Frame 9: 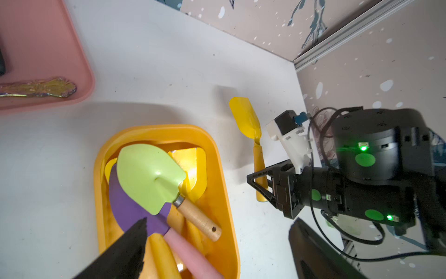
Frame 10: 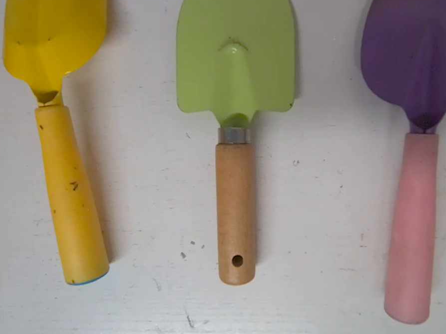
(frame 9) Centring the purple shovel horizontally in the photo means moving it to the right.
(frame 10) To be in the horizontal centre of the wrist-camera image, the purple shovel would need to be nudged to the left.
